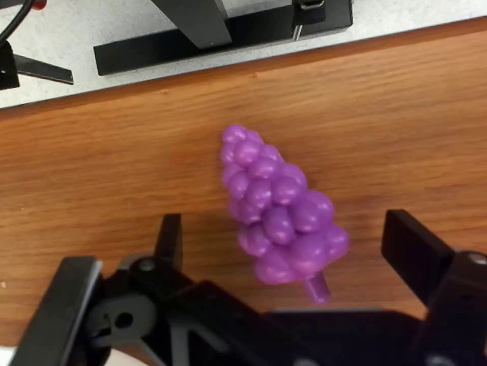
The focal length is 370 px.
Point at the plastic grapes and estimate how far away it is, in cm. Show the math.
Position in the image: (278, 219)
Endpoints: (232, 125), (327, 300)
Size in the image = sqrt((327 - 232)^2 + (300 - 125)^2) = 199 px
True size: about 8.6 cm
Depth = focal length * true size / size in the image = 370 * 8.6 / 199 = 16.0 cm
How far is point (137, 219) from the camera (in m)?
0.185
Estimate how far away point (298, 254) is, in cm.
14.1
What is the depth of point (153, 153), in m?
0.179
